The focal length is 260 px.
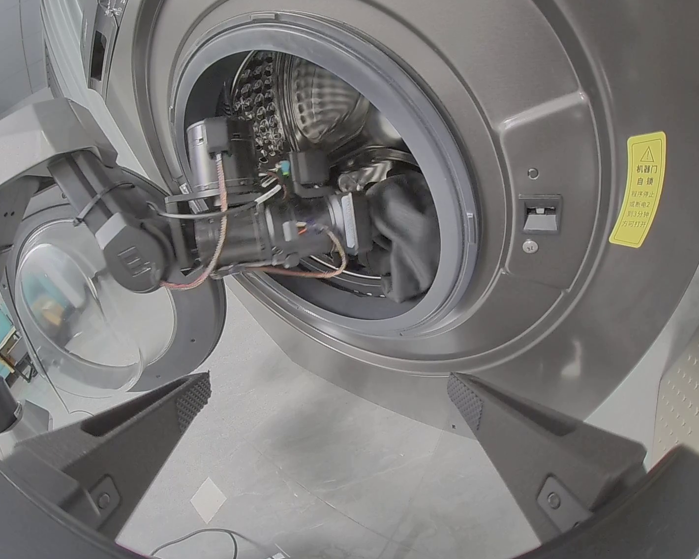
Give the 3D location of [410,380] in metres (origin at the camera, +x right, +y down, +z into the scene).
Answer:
(0.085, 0.139, 0.339)

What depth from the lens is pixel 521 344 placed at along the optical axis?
18.2 cm

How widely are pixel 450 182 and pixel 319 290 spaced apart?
269 millimetres

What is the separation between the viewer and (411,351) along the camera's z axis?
0.291 m

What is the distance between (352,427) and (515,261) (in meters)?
0.513

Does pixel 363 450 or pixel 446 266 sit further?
pixel 363 450

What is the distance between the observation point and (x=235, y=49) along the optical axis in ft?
0.364

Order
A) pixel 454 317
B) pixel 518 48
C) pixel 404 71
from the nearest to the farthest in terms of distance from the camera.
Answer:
1. pixel 518 48
2. pixel 404 71
3. pixel 454 317

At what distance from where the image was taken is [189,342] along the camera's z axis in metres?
0.397

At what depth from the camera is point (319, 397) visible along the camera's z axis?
1.982 ft

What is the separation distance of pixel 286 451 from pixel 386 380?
335 mm

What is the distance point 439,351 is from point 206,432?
70.0 centimetres

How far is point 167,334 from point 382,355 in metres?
0.357

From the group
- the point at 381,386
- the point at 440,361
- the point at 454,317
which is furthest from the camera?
the point at 381,386

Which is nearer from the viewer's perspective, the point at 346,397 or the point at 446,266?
the point at 446,266

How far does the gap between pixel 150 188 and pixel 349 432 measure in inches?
23.02

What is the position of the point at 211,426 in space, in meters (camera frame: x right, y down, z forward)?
(-0.376, 0.431, 0.615)

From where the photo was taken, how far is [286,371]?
27.43 inches

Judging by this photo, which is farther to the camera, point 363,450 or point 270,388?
point 270,388

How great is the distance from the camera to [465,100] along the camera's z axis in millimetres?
94

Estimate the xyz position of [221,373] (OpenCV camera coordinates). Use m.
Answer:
(-0.415, 0.323, 0.765)

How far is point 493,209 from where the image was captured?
0.413 ft

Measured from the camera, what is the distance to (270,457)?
0.513 metres
